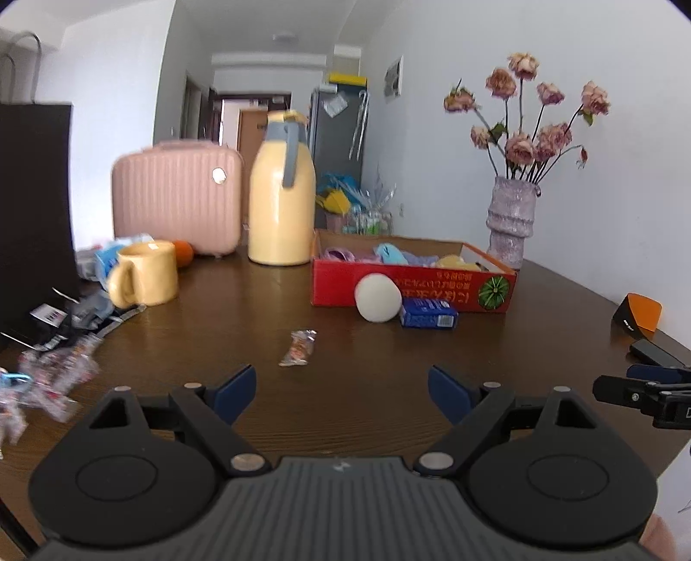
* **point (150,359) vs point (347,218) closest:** Point (150,359)
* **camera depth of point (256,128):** 4.6 meters
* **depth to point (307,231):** 0.7 meters
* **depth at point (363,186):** 3.1 meters
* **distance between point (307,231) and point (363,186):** 2.7 meters
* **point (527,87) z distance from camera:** 0.9 meters
